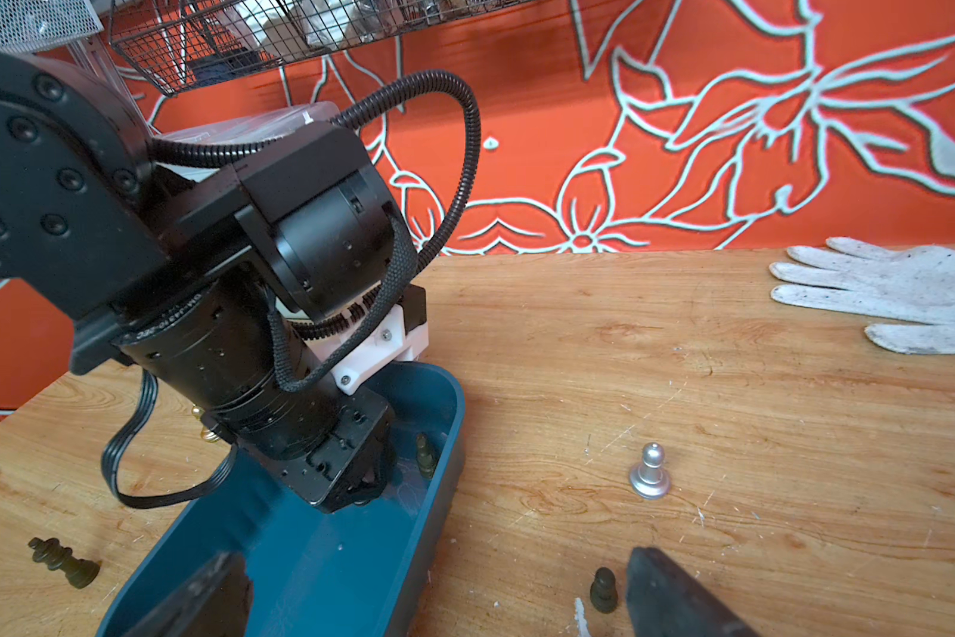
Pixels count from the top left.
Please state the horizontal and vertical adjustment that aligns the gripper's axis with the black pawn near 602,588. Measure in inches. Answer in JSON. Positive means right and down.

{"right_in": 3.6, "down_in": 5.0}

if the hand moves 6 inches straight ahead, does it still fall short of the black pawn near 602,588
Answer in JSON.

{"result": false}

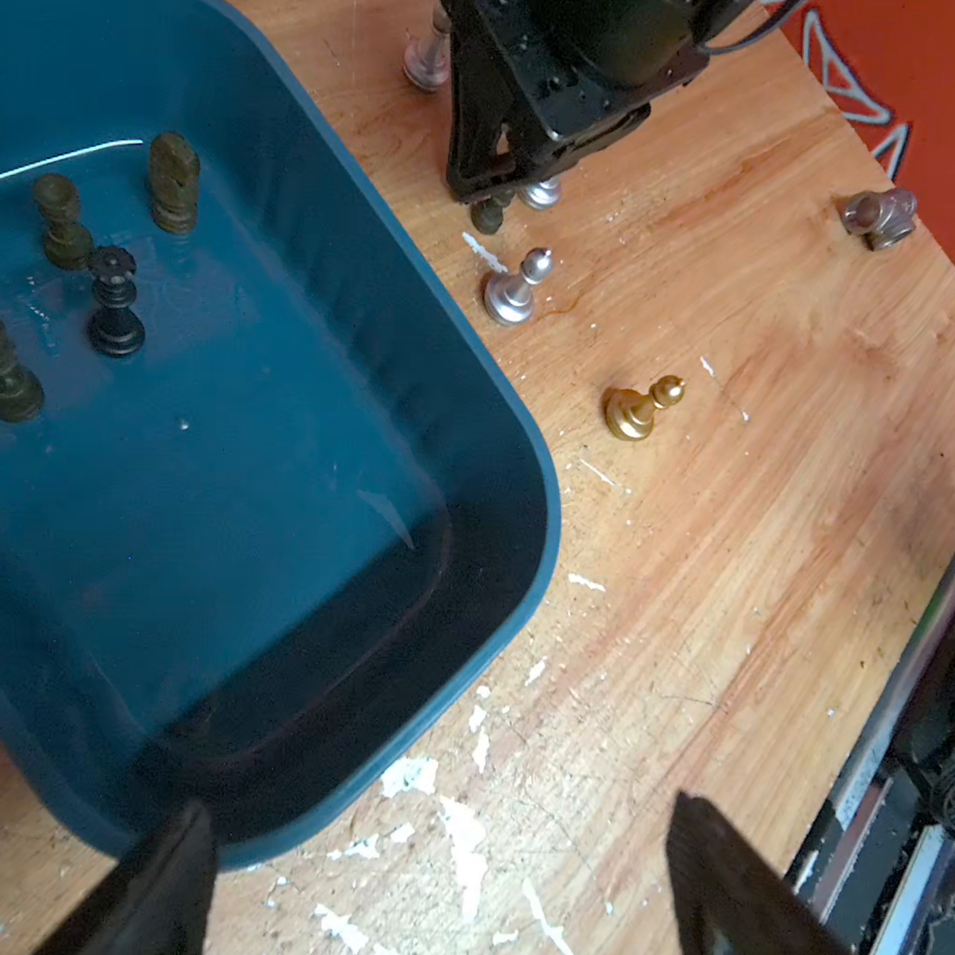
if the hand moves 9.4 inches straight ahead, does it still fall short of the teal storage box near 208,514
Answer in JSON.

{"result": false}

